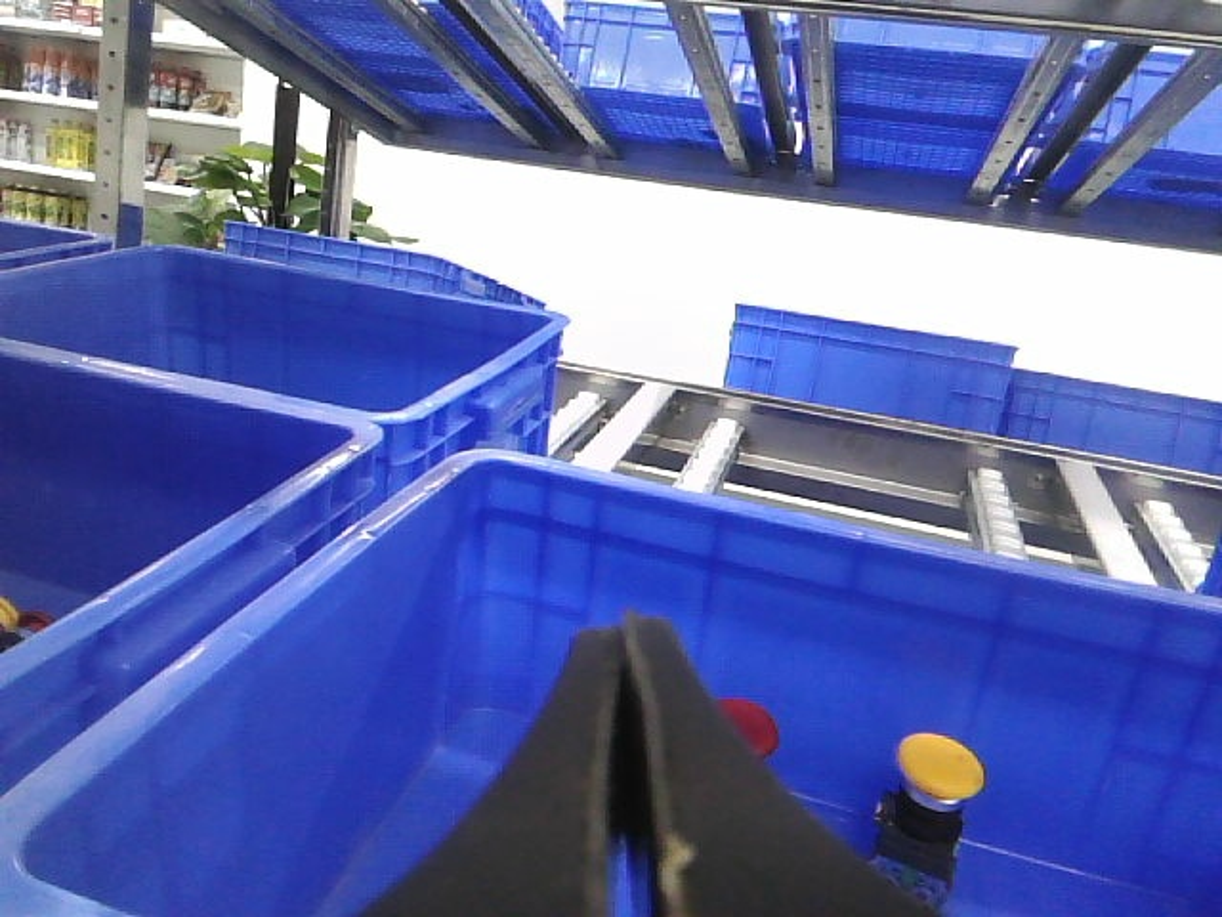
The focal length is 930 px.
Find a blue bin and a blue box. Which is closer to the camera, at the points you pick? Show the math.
Blue bin: pixel (281, 774), depth ~ 34.5 cm
Blue box: pixel (787, 354), depth ~ 110.5 cm
Comparison: 34.5 < 110.5
Closer: blue bin
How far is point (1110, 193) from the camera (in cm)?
125.4
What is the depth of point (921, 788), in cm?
40.0
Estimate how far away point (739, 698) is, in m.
0.476
